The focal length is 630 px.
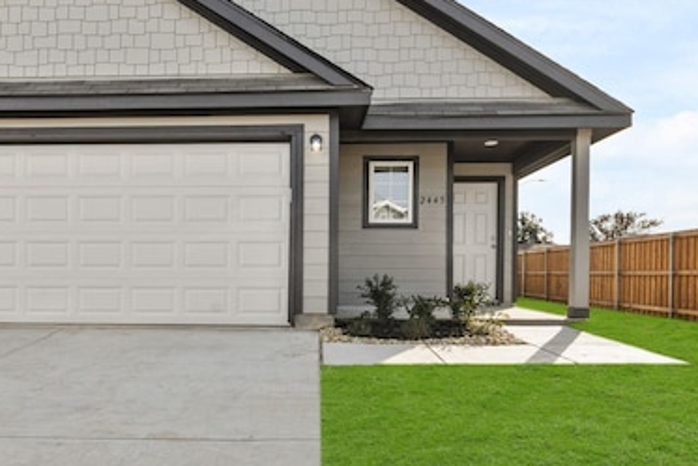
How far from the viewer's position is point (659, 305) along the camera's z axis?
13211mm

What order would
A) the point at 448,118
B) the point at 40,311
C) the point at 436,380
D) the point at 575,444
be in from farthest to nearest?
the point at 448,118
the point at 40,311
the point at 436,380
the point at 575,444

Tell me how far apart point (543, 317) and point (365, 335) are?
414 cm

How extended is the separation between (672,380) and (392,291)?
457 cm

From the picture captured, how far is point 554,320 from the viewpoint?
34.6 feet

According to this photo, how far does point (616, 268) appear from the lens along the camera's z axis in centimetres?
1505

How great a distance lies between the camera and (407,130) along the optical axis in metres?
10.3

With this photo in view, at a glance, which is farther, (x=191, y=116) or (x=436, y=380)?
(x=191, y=116)

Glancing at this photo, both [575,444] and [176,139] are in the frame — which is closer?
[575,444]

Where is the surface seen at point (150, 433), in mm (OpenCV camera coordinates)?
(-1326, 1339, 4041)

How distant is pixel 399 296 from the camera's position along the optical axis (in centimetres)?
1088

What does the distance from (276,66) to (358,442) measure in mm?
5956

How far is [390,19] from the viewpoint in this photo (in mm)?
10825

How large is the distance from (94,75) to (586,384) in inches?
281

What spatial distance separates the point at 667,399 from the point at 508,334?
361cm

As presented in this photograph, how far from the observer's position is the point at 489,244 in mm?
13278

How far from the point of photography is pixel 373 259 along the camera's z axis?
11.3 metres

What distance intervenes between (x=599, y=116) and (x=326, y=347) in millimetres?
5963

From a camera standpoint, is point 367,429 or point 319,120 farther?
point 319,120

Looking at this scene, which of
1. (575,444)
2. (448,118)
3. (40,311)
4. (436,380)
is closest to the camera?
(575,444)

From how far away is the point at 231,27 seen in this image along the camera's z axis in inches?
332

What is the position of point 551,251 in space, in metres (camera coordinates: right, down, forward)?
(5.66, 0.55, 18.35)

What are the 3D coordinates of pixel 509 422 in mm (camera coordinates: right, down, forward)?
(1104, 1313, 4424)
